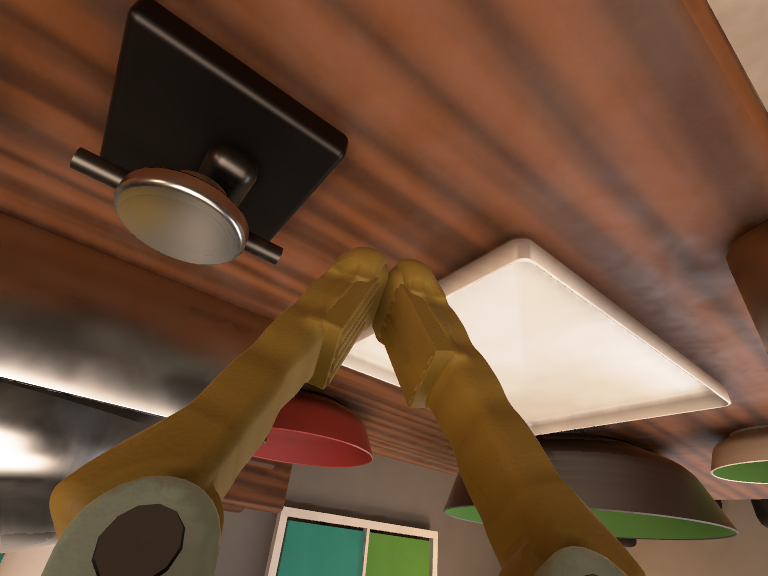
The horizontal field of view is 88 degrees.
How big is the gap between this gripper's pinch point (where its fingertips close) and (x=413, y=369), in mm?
37

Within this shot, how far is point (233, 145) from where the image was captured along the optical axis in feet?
0.770

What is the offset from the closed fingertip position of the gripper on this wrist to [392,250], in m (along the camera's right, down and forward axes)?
(0.008, -0.031, 0.197)

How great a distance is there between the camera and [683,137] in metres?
0.224

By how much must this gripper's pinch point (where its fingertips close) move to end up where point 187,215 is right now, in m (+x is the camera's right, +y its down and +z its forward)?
(-0.100, -0.037, 0.069)

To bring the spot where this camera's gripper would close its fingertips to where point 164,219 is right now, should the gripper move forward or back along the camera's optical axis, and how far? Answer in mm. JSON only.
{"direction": "forward", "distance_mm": 74}

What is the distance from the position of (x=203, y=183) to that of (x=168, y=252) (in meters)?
0.062

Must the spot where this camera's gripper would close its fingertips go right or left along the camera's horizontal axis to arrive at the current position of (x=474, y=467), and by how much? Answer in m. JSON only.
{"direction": "right", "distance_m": 0.021}

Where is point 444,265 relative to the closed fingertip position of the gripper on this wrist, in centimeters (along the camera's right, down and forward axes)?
(5.3, -1.9, 20.7)

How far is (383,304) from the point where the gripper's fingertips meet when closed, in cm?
1.1

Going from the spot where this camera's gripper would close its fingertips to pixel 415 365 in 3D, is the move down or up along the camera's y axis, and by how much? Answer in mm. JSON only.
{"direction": "down", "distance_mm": 21}

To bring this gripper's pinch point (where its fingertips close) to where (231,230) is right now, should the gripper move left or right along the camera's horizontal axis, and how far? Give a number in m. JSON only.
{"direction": "left", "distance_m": 0.080}

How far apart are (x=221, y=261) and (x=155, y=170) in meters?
0.062

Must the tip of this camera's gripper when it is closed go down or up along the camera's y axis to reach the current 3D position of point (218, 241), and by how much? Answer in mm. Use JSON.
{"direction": "up", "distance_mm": 26}

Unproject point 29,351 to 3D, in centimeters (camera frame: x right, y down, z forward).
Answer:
(-27.7, 5.0, 31.2)

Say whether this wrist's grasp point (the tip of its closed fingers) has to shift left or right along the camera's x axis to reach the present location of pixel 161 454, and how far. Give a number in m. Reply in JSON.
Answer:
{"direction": "left", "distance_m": 0.032}

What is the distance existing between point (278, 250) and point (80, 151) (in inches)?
4.18

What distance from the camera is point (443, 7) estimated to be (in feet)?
0.600

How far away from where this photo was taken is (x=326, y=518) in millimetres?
2730

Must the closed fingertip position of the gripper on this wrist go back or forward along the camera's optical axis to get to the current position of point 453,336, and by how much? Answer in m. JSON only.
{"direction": "back", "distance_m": 0.027}
